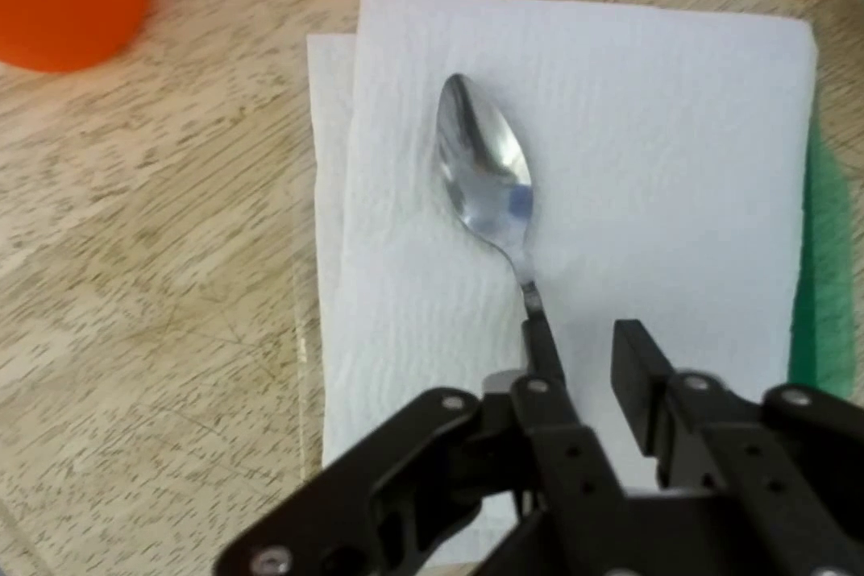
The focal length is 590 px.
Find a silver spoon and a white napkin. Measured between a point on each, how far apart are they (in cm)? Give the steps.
Silver spoon: at (482, 159), depth ≈ 18.1 cm
White napkin: at (654, 97), depth ≈ 18.8 cm
Gap in the image plane ≈ 5.9 cm
Depth gap = 18.8 - 18.1 = 0.7 cm
Straight-line distance = sqrt(gap in the image plane^2 + depth gap^2) = sqrt(5.9^2 + 0.7^2) = 5.9 cm
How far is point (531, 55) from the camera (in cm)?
18.7
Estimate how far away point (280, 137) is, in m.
0.189
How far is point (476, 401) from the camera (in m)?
0.121
